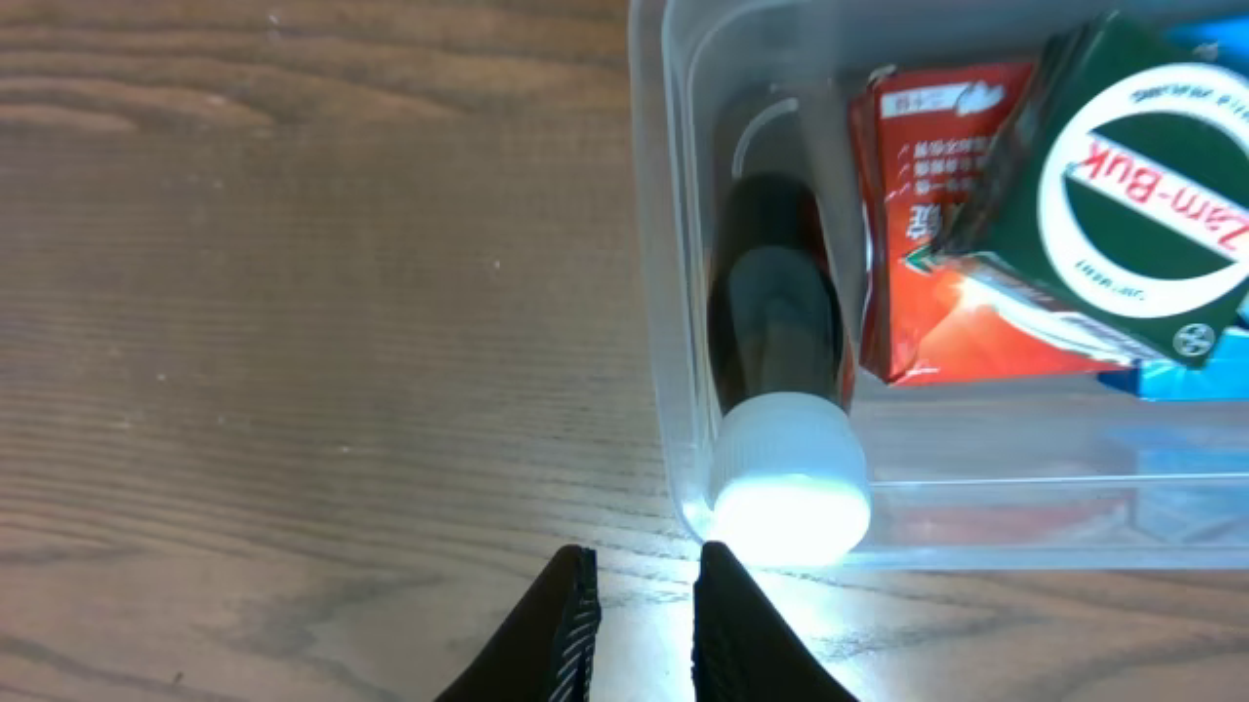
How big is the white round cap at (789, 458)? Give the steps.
Real size ≈ 3.5 cm
Edge pixels: (789, 392), (789, 566)
Apparent size = 566 − 392 = 174 px
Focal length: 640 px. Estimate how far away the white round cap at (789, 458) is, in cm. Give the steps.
Distance from the camera = focal length × real size / apparent size = 640 × 3.5 / 174 = 12.9 cm
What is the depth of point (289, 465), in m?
0.26
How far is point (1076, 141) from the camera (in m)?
0.14
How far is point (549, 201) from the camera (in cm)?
22.8
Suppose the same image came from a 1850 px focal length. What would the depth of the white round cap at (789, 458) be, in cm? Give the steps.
Distance from the camera = focal length × real size / apparent size = 1850 × 3.5 / 174 = 37.2 cm
